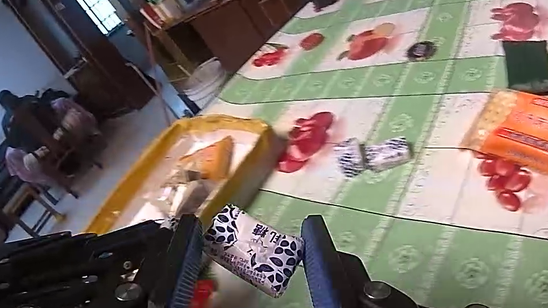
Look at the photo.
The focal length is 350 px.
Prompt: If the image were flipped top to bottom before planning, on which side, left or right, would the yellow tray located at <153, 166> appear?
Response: left

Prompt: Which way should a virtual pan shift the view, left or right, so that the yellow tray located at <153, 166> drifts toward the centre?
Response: left

